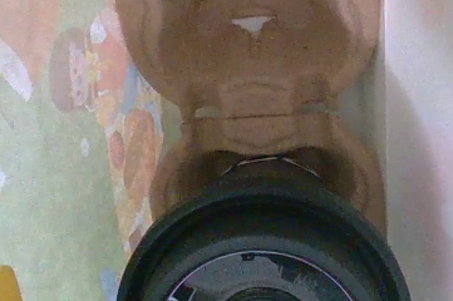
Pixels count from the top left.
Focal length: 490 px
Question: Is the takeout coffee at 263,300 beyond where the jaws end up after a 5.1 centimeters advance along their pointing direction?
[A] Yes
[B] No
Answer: B

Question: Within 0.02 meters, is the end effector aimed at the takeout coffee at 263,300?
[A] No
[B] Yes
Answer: A

